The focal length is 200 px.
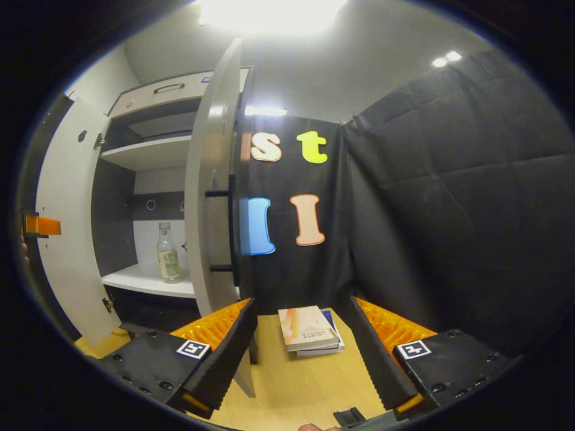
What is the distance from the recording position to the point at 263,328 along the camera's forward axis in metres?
0.698

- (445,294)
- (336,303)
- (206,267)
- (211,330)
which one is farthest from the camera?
(336,303)

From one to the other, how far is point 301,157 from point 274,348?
1112mm

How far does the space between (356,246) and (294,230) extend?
35.2cm

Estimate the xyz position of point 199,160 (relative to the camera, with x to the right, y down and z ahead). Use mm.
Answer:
(-104, -73, 198)

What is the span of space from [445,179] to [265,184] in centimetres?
84.0

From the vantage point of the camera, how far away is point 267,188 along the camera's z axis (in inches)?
38.94

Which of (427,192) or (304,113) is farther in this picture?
(304,113)

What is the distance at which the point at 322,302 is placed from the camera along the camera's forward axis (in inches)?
37.97

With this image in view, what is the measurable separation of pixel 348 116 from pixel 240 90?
1089mm

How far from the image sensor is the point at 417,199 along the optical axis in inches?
24.12

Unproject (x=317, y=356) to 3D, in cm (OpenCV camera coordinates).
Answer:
(9.1, 56.6, 48.8)

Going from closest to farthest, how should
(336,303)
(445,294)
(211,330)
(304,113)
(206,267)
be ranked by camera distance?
(211,330)
(206,267)
(445,294)
(336,303)
(304,113)

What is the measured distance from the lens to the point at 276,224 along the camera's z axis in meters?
0.962

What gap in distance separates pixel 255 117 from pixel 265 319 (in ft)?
4.331

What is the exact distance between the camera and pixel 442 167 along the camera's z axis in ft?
1.581

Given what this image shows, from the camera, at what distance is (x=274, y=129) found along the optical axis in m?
1.085

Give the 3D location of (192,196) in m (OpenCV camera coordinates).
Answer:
(-0.109, -0.025, 0.196)

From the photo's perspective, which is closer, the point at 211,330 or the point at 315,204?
the point at 211,330

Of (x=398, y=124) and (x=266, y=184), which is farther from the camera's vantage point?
(x=266, y=184)

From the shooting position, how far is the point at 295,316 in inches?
25.71

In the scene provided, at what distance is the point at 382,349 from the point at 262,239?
82.3cm

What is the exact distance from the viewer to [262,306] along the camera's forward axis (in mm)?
873
